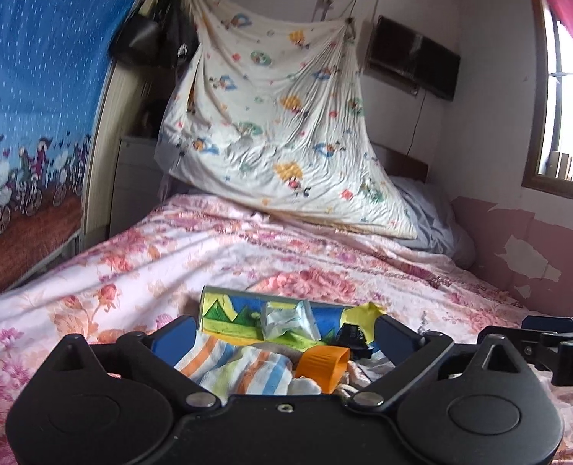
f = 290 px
How far from the camera would you say the pink wall seen at (531, 245) is?
approx. 40.5 inches

Kindly provide the distance between the spot at (193, 285) and the striped sock seen at (240, 368).
approx. 11.4 inches

Looking at this photo, is the striped sock seen at (240, 368) or the spot at (193, 285) farther from where the picture was taken?
the spot at (193, 285)

Let me know the depth of the spot at (129, 99).
approx. 50.5 inches

So how far is the pink wall seen at (531, 245) from the spot at (501, 146)?
approx. 26.0 inches

Distance of the spot at (468, 322) from camera < 60 inches? Reply YES or NO.
YES

